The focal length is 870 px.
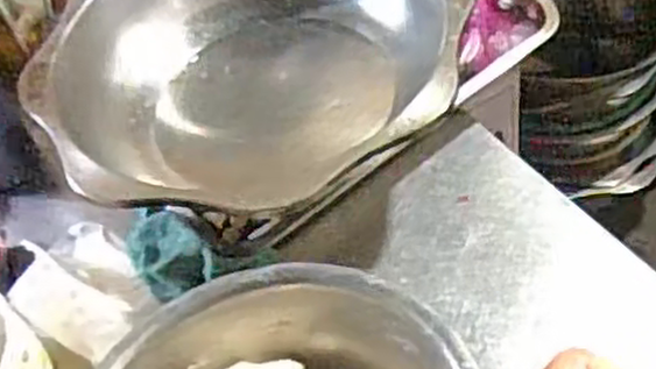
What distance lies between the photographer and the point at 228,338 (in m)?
0.700

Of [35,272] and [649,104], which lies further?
[649,104]

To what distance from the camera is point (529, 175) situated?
74.9cm

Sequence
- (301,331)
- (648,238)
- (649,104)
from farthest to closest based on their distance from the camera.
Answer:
1. (648,238)
2. (649,104)
3. (301,331)

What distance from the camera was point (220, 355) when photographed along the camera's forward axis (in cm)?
68.4

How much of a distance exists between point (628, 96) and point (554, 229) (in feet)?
2.467

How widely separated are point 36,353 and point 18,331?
0.025 meters

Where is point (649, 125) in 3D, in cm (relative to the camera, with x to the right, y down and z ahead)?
(55.5, -10.4, 145.6)

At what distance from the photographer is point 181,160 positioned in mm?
801

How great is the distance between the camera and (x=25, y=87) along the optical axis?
2.441 feet

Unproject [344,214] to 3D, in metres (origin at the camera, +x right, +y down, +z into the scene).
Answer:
(0.016, 0.027, 0.765)

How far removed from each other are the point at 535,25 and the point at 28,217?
0.488 meters

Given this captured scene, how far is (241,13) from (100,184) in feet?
0.831

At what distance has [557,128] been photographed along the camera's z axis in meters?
1.488

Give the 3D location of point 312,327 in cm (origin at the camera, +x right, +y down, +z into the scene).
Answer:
(-1.0, 10.8, 66.2)

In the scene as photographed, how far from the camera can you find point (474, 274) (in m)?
0.705

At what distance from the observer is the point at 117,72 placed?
31.37 inches

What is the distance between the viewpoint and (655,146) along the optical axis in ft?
4.789

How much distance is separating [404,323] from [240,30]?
0.364 meters

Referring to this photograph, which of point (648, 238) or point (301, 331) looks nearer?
point (301, 331)

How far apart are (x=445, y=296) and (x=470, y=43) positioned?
23.5 cm

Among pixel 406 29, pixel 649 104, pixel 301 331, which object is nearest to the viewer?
pixel 301 331

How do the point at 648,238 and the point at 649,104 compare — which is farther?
the point at 648,238
